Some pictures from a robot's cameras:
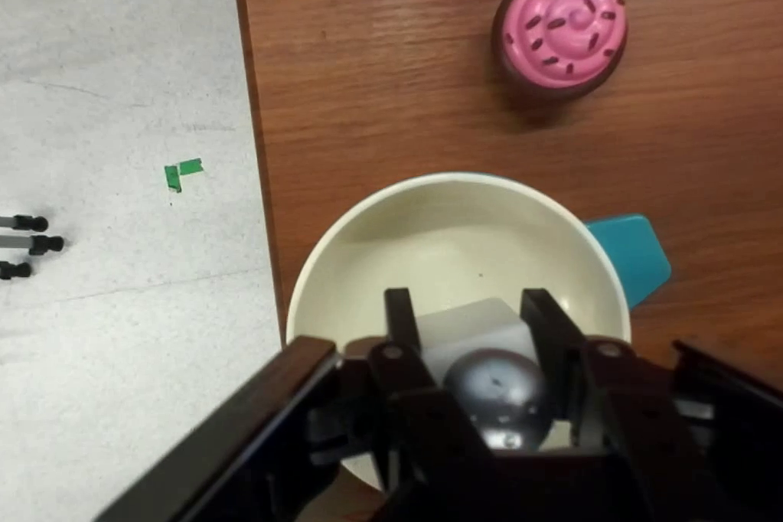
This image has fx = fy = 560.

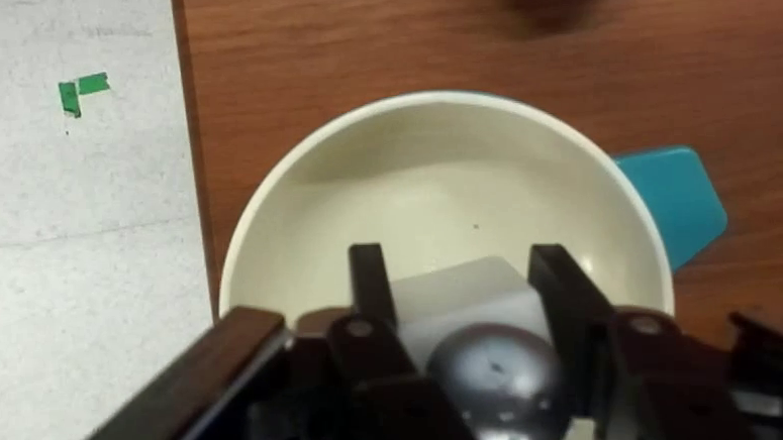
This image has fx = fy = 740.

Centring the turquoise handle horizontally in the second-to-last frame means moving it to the left.
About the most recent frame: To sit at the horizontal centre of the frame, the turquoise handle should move left.
